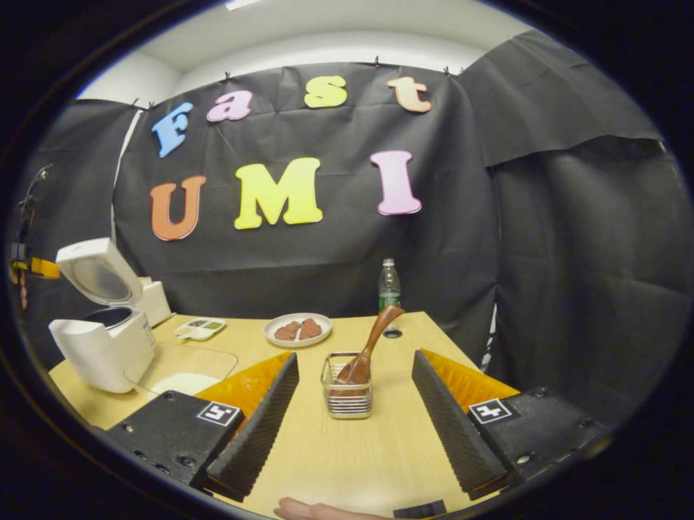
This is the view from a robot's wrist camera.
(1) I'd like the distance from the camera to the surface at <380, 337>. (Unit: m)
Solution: 0.605 metres
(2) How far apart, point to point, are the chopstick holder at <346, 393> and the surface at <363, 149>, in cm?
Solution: 92.3 centimetres
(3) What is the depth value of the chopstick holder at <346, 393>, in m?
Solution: 0.277 metres
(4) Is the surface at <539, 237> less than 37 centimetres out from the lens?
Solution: No
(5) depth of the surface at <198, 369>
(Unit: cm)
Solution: 40.8 centimetres
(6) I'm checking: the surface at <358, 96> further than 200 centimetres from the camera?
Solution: No
